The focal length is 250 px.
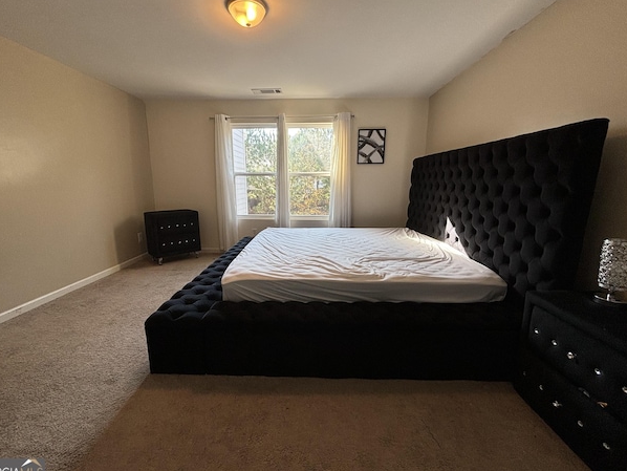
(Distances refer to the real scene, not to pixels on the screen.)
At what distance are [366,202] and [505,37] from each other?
2.30m

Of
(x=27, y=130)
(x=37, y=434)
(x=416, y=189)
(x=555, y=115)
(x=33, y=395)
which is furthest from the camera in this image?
(x=416, y=189)

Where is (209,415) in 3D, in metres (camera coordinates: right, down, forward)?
(-0.54, 0.92, 1.26)

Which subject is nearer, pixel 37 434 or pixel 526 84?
pixel 37 434

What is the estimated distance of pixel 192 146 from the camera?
3.82 meters

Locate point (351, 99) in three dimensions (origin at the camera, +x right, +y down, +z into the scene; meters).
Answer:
(0.55, -2.02, 3.64)

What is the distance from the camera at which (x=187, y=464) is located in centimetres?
104

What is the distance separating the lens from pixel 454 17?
1831mm

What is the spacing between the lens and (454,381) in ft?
5.08

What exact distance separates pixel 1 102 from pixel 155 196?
6.74 feet

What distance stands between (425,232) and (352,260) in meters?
1.50

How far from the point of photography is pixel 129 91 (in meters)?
3.30

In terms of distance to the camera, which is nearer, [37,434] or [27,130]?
[37,434]

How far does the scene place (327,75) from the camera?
9.21 feet

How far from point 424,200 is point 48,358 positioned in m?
3.72

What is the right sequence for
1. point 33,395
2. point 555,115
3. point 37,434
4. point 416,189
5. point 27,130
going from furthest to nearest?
point 416,189 → point 27,130 → point 555,115 → point 33,395 → point 37,434

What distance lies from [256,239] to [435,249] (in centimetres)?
178

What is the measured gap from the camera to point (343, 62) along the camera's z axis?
8.25ft

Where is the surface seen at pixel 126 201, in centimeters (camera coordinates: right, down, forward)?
(-268, -49, 343)

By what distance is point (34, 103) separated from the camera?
2.23 metres

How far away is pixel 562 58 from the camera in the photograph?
1626mm

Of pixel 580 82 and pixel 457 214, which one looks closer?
pixel 580 82

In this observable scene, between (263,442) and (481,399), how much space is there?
3.90ft
